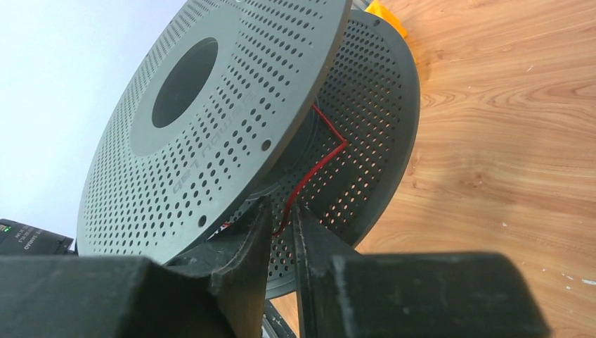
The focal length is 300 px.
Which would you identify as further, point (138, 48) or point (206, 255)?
point (138, 48)

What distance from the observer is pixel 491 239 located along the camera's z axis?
10.94 inches

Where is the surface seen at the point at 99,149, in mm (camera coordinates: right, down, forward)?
(-132, -12, 202)

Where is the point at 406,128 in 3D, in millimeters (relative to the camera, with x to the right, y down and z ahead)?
(50, -17, 134)

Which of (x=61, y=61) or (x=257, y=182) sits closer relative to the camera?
(x=257, y=182)

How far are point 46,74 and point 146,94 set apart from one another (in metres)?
0.478

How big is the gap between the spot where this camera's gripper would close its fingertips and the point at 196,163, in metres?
0.051

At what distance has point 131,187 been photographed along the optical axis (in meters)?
0.144

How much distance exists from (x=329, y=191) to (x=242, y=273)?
0.251 feet

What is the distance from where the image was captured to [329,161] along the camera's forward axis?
6.03 inches

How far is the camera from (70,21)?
517 millimetres

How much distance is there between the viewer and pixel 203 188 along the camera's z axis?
0.348 feet

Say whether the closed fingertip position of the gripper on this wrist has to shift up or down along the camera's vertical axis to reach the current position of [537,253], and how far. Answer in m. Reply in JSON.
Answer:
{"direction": "down", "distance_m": 0.053}

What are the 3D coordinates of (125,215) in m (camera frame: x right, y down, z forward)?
(-0.076, 0.022, 0.135)

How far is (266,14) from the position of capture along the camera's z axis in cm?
13.0

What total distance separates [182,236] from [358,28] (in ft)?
0.485

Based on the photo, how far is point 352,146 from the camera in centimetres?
14.9

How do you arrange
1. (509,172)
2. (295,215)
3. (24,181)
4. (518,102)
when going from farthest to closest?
(24,181), (518,102), (509,172), (295,215)

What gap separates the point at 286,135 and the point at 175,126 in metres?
0.071

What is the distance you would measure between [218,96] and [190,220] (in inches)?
2.07

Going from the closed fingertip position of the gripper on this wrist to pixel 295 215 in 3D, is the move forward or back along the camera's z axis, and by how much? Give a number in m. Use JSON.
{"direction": "back", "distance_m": 0.028}

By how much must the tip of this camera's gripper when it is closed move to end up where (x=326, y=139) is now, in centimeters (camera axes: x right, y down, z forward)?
(2.3, -3.3, 1.1)

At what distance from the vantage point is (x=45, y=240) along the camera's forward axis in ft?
0.797

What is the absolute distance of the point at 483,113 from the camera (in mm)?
342

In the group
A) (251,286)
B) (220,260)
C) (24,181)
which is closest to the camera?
(220,260)

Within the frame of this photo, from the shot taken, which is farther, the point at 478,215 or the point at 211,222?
the point at 478,215

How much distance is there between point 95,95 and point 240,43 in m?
0.536
